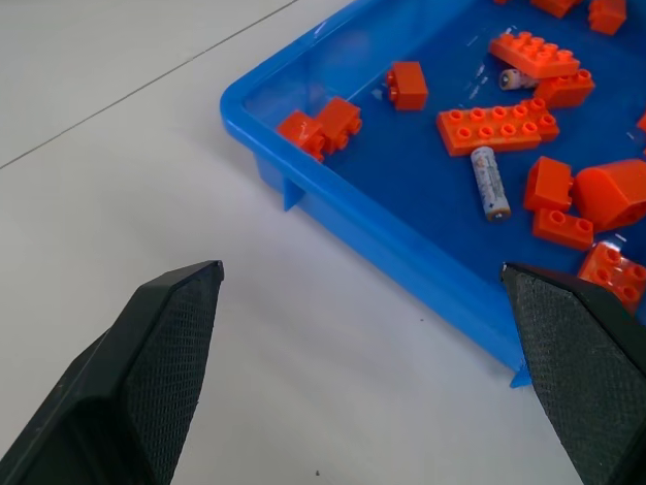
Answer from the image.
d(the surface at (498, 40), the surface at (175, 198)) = 251 millimeters.
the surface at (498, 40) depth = 291 millimeters.
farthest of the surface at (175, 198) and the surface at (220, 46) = The surface at (220, 46).
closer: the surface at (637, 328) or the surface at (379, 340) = The surface at (637, 328).
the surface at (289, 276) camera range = 214 millimeters.
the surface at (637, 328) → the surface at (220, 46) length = 294 millimeters.
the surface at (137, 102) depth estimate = 259 millimeters.
